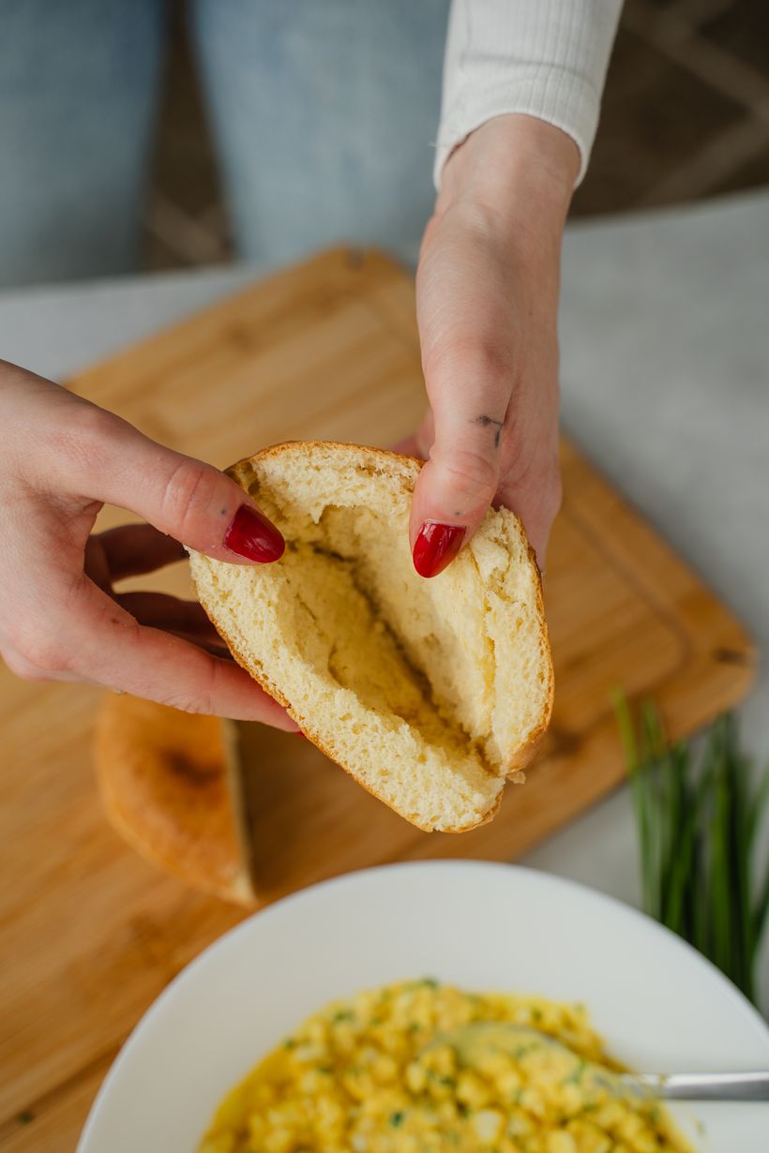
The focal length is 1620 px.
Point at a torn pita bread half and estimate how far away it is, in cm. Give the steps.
Position in the image: (175, 793)
Edges: (115, 695), (245, 904)
Span in pixels = sqrt((245 - 115)^2 + (904 - 695)^2) = 246 px
True span ≈ 8.5 cm
Distance from the camera = focal length * true span / span in pixels = 1620 * 8.5 / 246 = 56.0 cm
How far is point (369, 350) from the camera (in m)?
0.700
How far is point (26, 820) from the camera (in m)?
0.581
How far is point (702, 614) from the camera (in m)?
0.632
